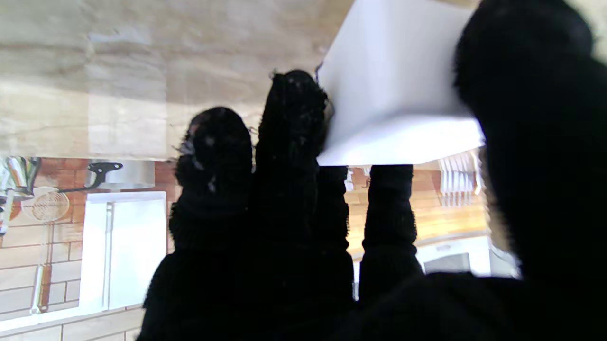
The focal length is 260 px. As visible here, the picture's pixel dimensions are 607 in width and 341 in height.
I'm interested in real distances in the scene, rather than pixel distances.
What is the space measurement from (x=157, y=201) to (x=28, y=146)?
0.240m

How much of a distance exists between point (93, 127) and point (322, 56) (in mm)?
185

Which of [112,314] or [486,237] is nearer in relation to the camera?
[112,314]

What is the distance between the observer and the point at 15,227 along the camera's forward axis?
1.208 ft

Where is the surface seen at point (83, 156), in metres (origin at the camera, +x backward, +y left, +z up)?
(-0.297, 0.255, 0.015)

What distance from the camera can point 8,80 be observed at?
116 millimetres

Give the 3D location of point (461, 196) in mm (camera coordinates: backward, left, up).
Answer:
(-916, -561, -97)

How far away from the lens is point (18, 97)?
0.135 meters

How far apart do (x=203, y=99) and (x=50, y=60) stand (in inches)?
2.60

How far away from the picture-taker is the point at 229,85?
13.6 cm

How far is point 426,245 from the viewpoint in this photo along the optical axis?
809 mm

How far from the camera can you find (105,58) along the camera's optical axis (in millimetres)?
105

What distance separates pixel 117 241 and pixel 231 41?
0.459 meters

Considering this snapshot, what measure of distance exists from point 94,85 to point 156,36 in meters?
0.060

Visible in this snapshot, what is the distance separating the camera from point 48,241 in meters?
0.384

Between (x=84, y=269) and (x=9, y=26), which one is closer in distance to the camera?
(x=9, y=26)

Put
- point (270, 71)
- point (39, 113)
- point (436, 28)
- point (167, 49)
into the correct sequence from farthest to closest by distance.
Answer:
point (39, 113)
point (270, 71)
point (167, 49)
point (436, 28)

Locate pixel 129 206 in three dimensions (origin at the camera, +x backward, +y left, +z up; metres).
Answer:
(-0.440, 0.298, -0.063)

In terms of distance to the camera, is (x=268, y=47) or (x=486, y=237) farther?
(x=486, y=237)

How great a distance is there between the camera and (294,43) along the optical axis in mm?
102

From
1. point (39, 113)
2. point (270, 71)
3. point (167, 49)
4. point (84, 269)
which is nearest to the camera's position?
point (167, 49)

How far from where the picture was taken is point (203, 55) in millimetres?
107

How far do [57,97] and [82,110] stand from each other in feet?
0.067
